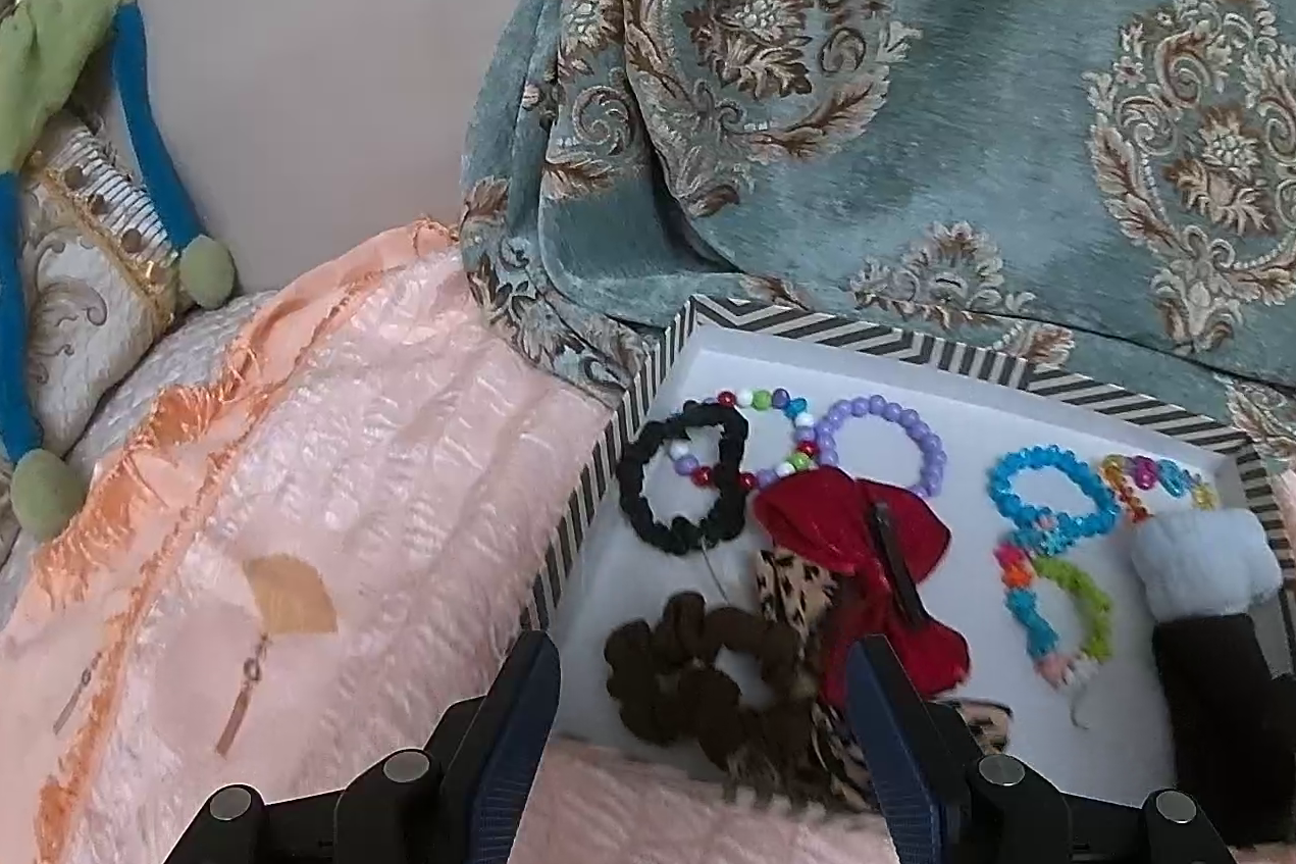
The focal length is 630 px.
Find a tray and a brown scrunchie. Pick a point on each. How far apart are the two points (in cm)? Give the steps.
Tray: at (988, 404), depth ~ 30.2 cm
Brown scrunchie: at (705, 708), depth ~ 19.4 cm
Gap in the image plane ~ 18.9 cm
Depth gap = 30.2 - 19.4 = 10.8 cm
Straight-line distance = sqrt(gap in the image plane**2 + depth gap**2) = sqrt(18.9**2 + 10.8**2) = 21.8 cm
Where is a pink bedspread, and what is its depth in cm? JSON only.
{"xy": [302, 561], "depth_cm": 25.9}
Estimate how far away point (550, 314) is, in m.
0.338
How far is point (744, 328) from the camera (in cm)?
31.7
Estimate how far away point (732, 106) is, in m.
0.307
